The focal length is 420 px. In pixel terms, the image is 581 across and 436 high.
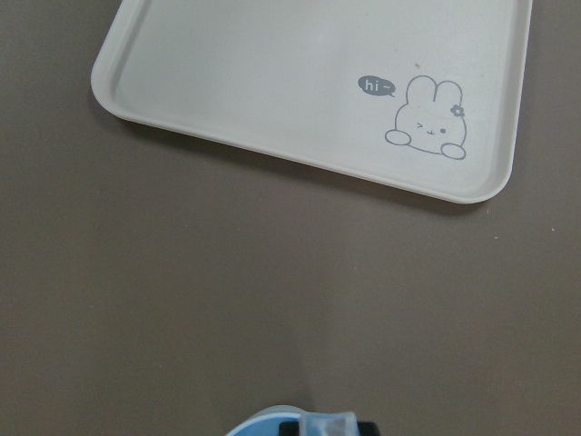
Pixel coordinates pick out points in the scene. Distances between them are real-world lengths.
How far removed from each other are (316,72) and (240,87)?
0.059 m

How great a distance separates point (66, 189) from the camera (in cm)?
29.4

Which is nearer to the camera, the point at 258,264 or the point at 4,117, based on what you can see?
the point at 258,264

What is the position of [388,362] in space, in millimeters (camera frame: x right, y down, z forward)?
(62, 94, 270)

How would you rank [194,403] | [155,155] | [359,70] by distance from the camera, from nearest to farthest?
[194,403], [155,155], [359,70]

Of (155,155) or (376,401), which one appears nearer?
(376,401)

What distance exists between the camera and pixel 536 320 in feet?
0.917

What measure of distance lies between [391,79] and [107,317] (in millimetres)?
264

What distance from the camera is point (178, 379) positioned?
26.4 centimetres

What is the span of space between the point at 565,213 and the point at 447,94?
12.1 cm

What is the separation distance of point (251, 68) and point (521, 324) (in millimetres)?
264

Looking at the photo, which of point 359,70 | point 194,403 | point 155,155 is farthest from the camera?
point 359,70

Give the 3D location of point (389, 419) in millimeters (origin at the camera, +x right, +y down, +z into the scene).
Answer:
(61, 126, 262)

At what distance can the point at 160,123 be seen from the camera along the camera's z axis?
11.77 inches

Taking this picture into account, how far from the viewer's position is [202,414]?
259 millimetres

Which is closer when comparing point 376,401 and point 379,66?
point 376,401

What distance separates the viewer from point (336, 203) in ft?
0.972

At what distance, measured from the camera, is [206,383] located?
26.4 cm

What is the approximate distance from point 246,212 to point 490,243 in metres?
0.171

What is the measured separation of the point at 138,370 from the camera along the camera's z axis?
0.265 metres

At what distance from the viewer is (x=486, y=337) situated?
0.276m

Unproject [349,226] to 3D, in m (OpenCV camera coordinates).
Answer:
(0.041, 0.007, 0.292)

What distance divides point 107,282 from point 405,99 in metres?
0.249
